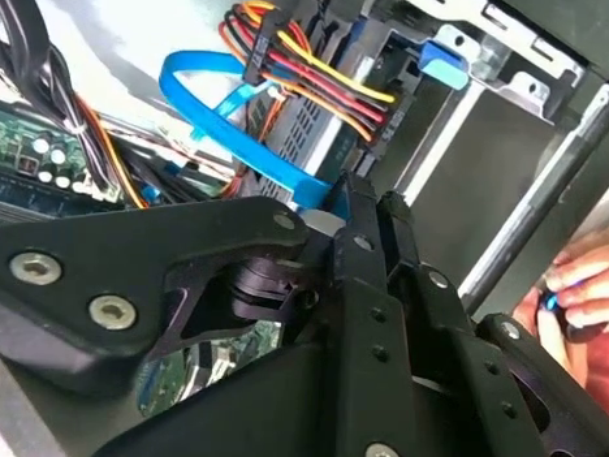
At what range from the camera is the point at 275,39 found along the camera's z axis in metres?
0.168

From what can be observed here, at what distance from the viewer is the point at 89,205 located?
31.1cm

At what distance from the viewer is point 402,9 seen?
0.175 meters

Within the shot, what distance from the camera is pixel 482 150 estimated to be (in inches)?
9.42

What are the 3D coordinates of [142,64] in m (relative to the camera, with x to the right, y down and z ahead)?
(-0.093, -0.095, 0.306)

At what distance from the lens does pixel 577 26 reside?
0.160 m

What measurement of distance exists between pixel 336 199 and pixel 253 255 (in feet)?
0.163

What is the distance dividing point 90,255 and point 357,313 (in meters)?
0.043

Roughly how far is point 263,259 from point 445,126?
0.112 meters

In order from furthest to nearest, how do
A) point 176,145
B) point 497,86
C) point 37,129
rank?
point 37,129 > point 176,145 > point 497,86

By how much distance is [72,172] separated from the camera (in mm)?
308

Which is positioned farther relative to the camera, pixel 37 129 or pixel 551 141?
pixel 37 129

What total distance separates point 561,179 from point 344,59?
0.096 m

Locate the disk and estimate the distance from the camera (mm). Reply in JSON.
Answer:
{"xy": [310, 128], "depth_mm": 212}

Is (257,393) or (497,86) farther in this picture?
(497,86)

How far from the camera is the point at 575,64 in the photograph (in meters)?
0.172

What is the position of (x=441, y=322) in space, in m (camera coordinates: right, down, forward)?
(0.029, 0.020, 0.107)

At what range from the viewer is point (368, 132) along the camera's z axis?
17.9cm
